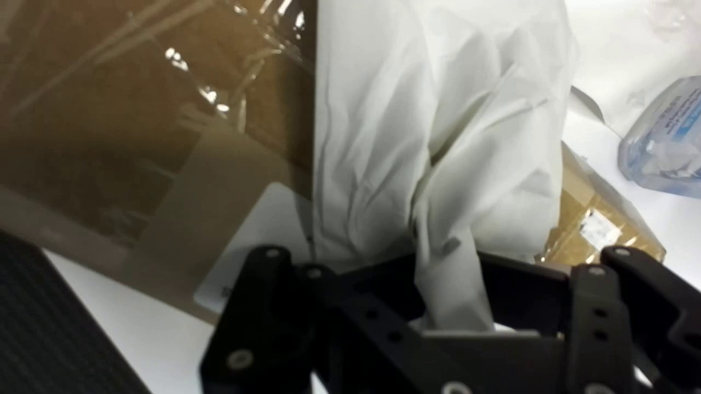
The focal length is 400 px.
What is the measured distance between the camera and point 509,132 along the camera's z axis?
0.127 metres

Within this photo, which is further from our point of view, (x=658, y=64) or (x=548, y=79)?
(x=658, y=64)

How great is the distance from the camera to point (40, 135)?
117 millimetres

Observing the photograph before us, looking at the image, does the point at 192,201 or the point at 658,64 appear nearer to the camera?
the point at 192,201

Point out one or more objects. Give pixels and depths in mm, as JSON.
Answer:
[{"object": "box", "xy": [137, 82], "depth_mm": 118}, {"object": "paper towel", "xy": [378, 137], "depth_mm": 126}]

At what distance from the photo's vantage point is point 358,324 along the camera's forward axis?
86 millimetres

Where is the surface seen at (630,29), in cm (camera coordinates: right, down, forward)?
(15.5, -9.5, 22.5)

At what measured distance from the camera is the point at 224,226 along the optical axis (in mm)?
132

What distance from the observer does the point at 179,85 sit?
0.393 ft

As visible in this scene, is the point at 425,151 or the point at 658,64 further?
the point at 658,64

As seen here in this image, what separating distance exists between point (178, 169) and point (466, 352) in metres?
0.098

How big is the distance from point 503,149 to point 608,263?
1.85 inches

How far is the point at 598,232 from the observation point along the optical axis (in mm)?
159

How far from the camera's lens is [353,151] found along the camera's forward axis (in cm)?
12.6

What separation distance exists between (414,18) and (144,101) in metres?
0.084

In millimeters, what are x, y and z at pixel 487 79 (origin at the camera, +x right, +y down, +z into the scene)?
(42, -38, 127)

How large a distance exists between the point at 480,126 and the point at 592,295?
58 millimetres

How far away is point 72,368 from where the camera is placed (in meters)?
0.929
